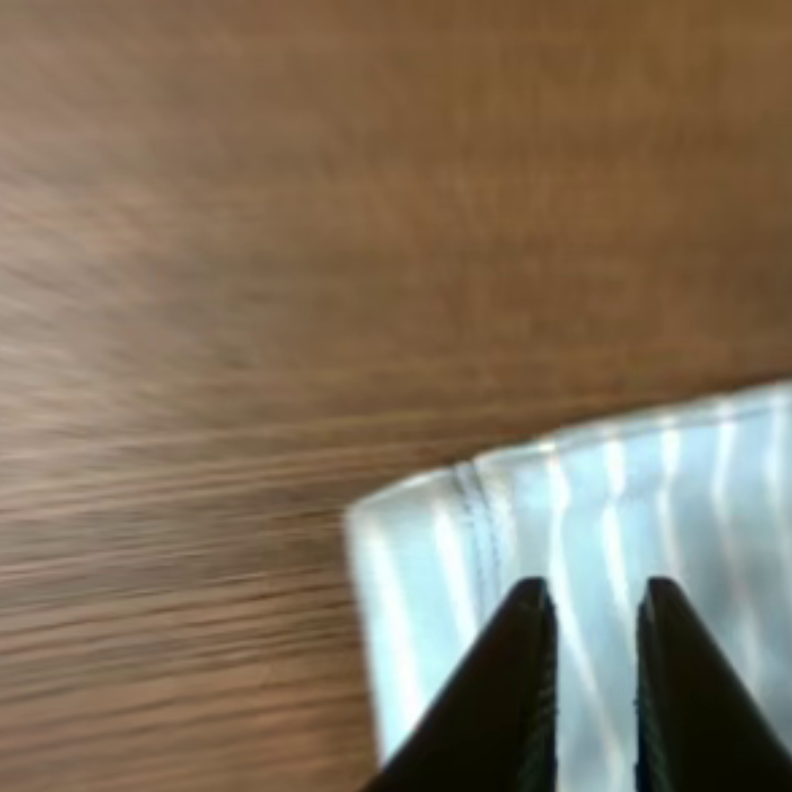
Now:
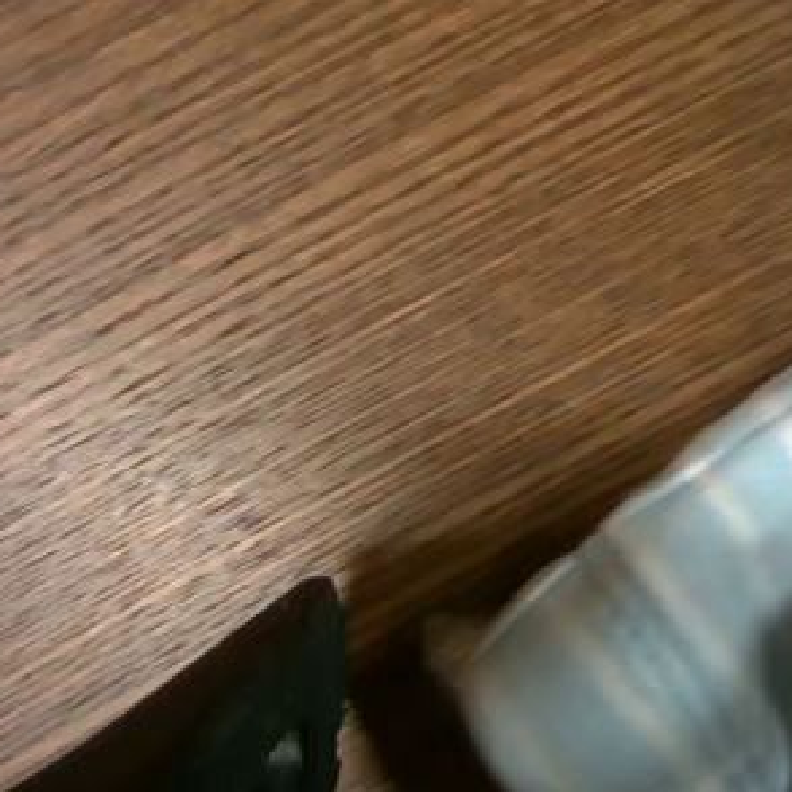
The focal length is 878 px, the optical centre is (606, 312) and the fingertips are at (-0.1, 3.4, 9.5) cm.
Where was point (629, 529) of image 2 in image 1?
[490, 467]
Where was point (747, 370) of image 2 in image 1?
[601, 404]
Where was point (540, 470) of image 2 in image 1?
[450, 411]
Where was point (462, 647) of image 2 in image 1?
[352, 500]
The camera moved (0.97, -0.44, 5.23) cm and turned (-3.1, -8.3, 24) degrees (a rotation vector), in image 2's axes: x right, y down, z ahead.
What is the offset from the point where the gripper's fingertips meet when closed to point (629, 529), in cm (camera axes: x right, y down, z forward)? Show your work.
Match in image 1: (490, 467)
Lens distortion: small
Without the rotation = (490, 467) rotated by (3.1, 8.3, -24) degrees = (677, 426)
Parallax in y = 426 − 529 = -103 px
Pixels from centre = 426 − 312 = 114 px
Depth = (focal length × move down − pixels from centre × move ahead) / parallax = (878 × (-0.44) − 114 × 5.23) / (-103) = (-386.32 − 596.22) / (-103) = -982.54 / (-103) = 9.5 cm
Right of the camera = (x − centre x) × depth / focal length = (629 − 606) × 9.5 / 878 = 0.2 cm
Down from the camera = (y − centre y) × depth / focal length = (529 − 312) × 9.5 / 878 = 2.3 cm
Offset = (right, down, depth) − fingertips = (0.2, 2.3, 9.5) − (-0.1, 3.4, 9.5) = (0.3, -1.1, 0.0) cm
Is that point where the fingertips would close? yes
